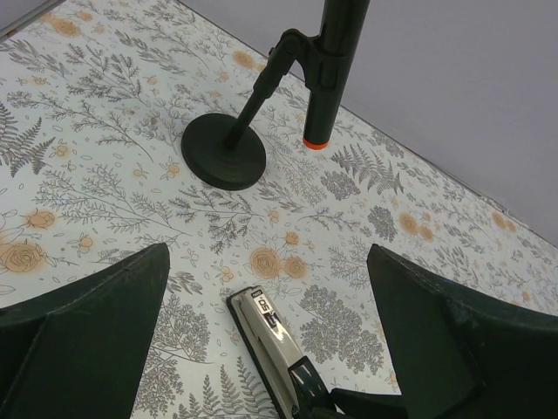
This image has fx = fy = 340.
- tool tip to the round stand @ (235, 169): 12 inches
